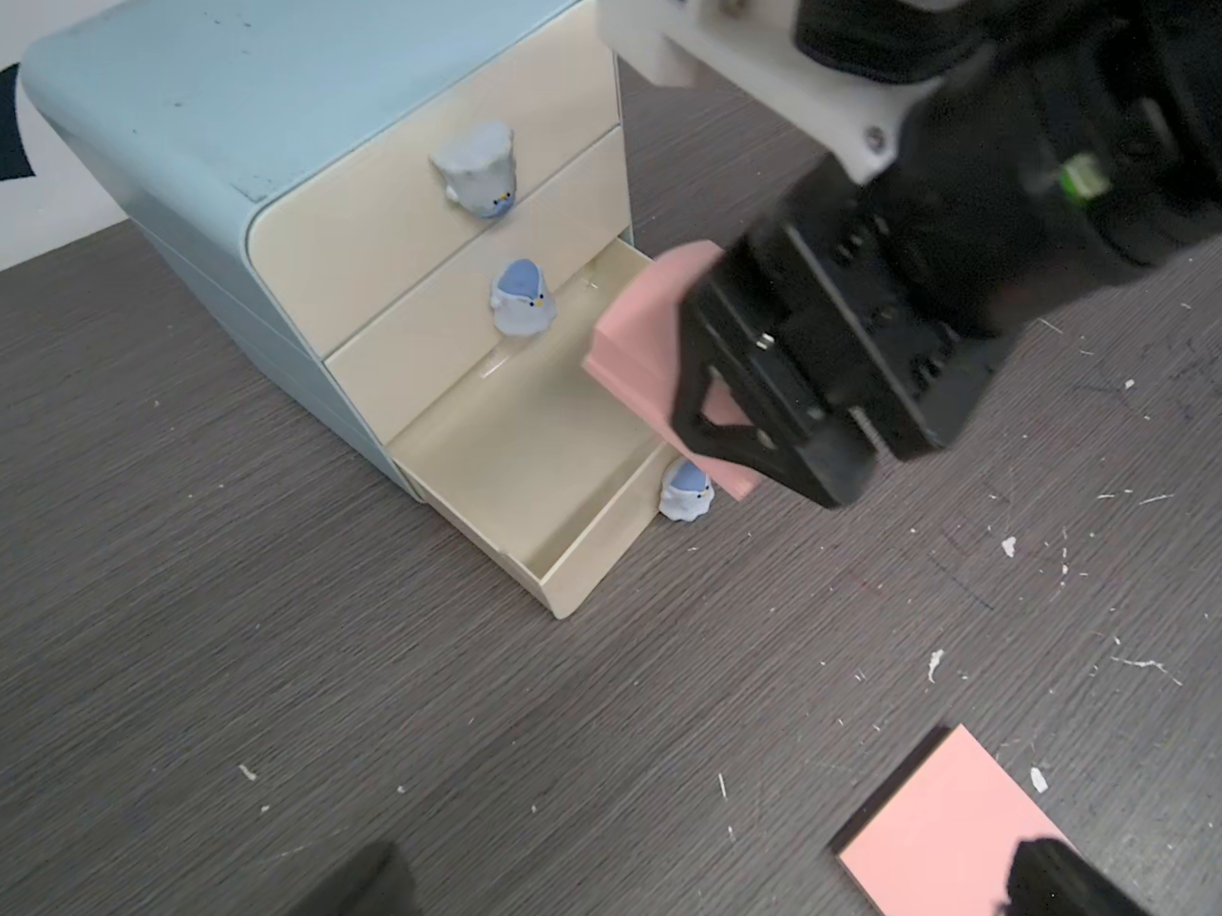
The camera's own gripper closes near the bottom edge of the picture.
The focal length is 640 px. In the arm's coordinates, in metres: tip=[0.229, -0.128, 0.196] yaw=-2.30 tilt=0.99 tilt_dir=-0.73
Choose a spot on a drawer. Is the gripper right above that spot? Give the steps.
Drawer: at (244, 99)
Going straight down, the gripper lands at: (701, 898)
Gap right in the picture ≈ -0.149 m
Gap up in the picture ≈ 0.213 m
Picture right, in the arm's axes = (cos(yaw), sin(yaw)) = (cos(-2.30), sin(-2.30)) = (-0.666, -0.746)
Picture up, in the arm's axes = (-sin(yaw), cos(yaw)) = (0.746, -0.666)
Move = gap right * picture right + gap up * picture up = -0.149 * (-0.666, -0.746) + 0.213 * (0.746, -0.666) = (0.258, -0.031) m
New position = tip + move = (0.229, -0.128) + (0.258, -0.031) = (0.487, -0.159) m
Distance to move = sqrt(0.258^2 + (-0.031)^2) = 0.260 m
Lined up (within 0.02 m)? 0.260 >= 0.02, so no
